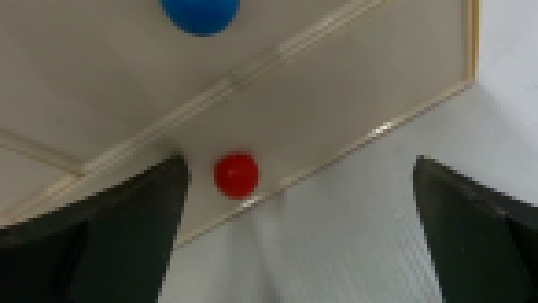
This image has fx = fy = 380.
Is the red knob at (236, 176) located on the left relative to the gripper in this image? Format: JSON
{"answer": true}
